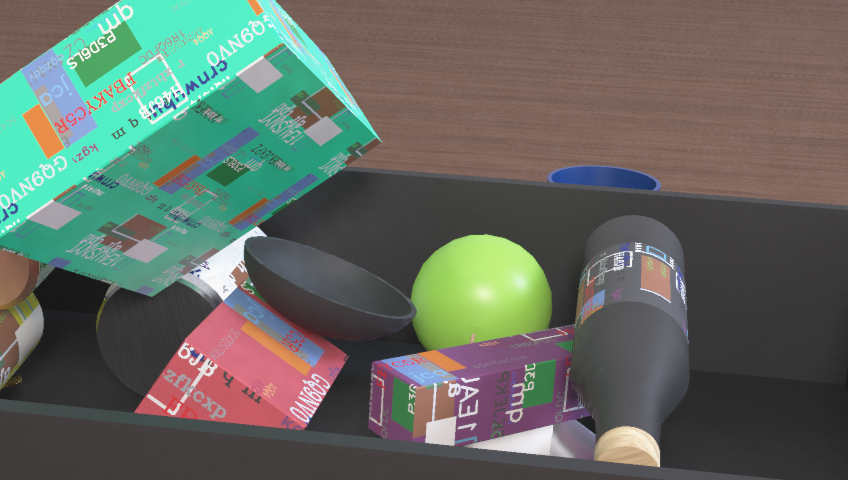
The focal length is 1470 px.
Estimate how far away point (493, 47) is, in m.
2.001
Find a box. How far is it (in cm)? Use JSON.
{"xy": [476, 390], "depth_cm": 77.8}
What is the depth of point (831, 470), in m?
0.836
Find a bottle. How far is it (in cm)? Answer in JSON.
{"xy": [631, 336], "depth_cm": 72.6}
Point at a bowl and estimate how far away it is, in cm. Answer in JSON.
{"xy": [326, 283], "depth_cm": 83.8}
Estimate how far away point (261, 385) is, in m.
0.705
